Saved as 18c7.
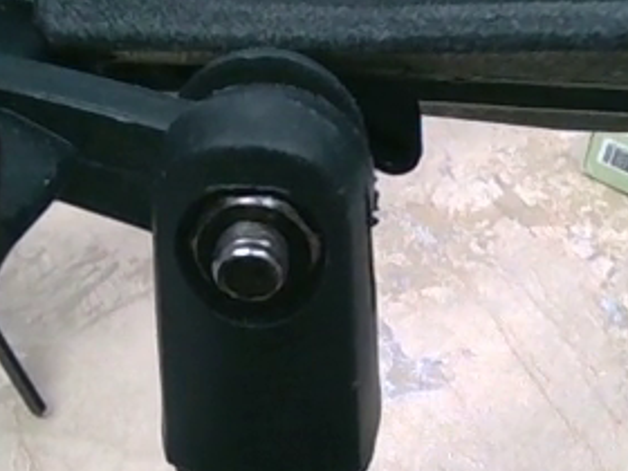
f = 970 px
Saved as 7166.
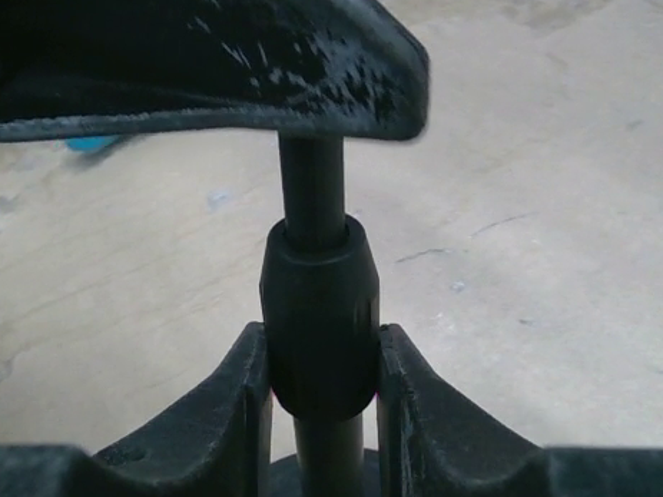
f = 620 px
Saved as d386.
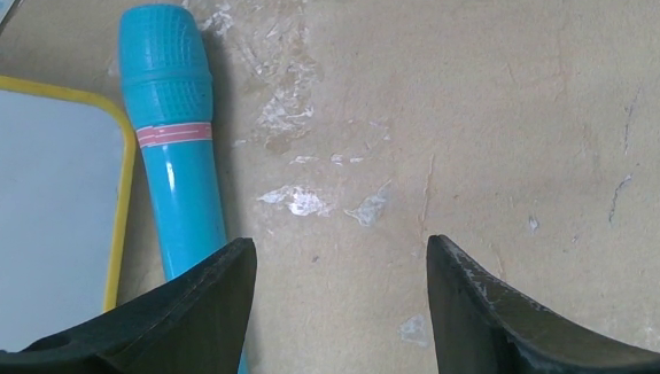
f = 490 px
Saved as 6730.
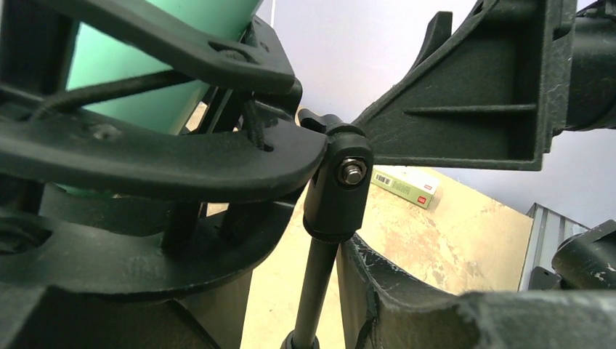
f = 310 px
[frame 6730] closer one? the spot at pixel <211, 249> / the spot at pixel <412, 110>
Pretty sure it's the spot at pixel <211, 249>.
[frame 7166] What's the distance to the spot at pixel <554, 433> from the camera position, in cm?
About 24.1 centimeters.
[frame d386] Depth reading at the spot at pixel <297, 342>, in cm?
The camera is 27.8 centimeters from the spot at pixel <297, 342>.
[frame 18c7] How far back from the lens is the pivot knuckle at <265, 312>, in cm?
About 8.4 centimeters from the camera.
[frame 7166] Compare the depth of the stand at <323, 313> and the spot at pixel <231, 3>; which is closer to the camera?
The spot at pixel <231, 3> is closer to the camera.
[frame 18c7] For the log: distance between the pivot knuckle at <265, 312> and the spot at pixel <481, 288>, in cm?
36.6 centimeters
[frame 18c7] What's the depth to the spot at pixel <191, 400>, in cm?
8.9 centimeters, roughly.
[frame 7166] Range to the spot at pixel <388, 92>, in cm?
Somewhere near 7.9 centimeters.
